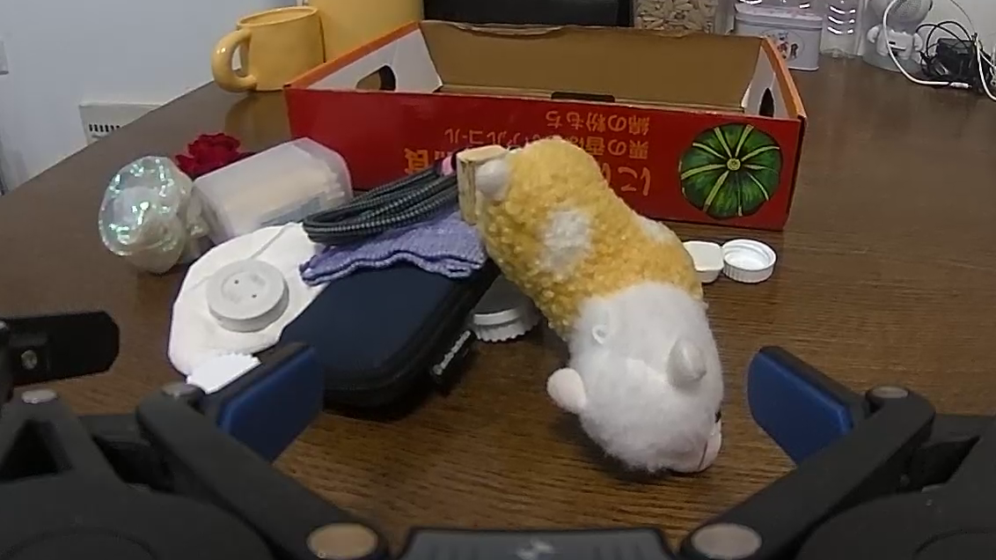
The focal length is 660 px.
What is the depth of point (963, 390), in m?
0.240
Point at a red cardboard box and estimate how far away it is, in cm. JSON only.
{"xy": [693, 121], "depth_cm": 36.1}
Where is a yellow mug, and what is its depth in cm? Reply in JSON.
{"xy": [278, 42], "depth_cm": 64.5}
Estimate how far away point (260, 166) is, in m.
0.370
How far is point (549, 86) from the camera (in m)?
0.607
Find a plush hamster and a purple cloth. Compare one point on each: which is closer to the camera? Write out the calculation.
Plush hamster: pixel (605, 273), depth: about 23.7 cm
Purple cloth: pixel (444, 245), depth: about 26.5 cm
Depths: 23.7 < 26.5
Closer: plush hamster
